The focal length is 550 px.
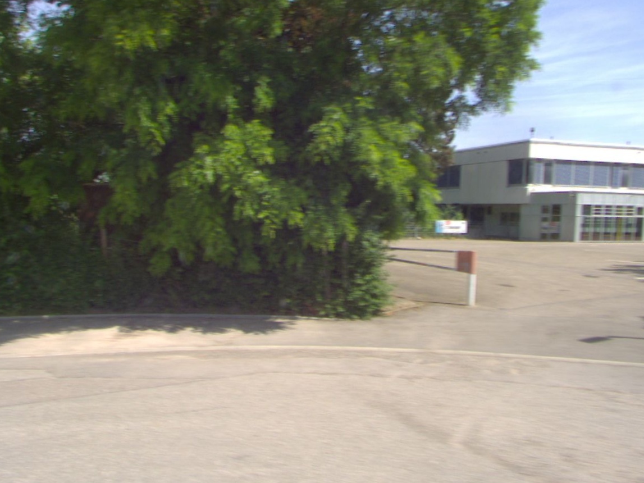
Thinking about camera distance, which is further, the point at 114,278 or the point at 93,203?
the point at 93,203

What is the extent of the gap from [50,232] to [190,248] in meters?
2.57

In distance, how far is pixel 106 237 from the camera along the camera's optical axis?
958 centimetres

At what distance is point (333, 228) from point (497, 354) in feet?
9.51

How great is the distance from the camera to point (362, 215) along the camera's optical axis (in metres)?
9.50

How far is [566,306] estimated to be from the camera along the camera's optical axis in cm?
1116

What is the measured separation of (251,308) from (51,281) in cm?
364

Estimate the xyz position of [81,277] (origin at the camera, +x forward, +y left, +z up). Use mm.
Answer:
(9545, 4351, -612)

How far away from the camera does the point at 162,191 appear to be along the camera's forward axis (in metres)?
9.49

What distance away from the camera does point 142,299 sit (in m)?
10.00

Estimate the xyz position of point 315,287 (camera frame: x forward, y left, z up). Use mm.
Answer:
(9865, 136, -793)

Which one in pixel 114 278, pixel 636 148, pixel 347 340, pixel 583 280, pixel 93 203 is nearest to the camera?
pixel 347 340

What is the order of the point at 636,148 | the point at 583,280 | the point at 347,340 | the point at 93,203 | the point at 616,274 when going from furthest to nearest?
the point at 636,148 > the point at 616,274 > the point at 583,280 > the point at 93,203 > the point at 347,340

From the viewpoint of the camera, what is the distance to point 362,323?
9.43 meters

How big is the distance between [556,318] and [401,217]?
148 inches

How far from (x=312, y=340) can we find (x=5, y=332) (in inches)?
186

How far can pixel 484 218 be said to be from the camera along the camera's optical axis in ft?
185

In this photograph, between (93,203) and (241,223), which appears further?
(93,203)

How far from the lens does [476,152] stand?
53.5 meters

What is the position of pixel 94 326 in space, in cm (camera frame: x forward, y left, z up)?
(866, 372, -133)

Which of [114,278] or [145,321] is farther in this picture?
[114,278]

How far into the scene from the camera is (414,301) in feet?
36.1

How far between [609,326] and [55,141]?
9.71 metres
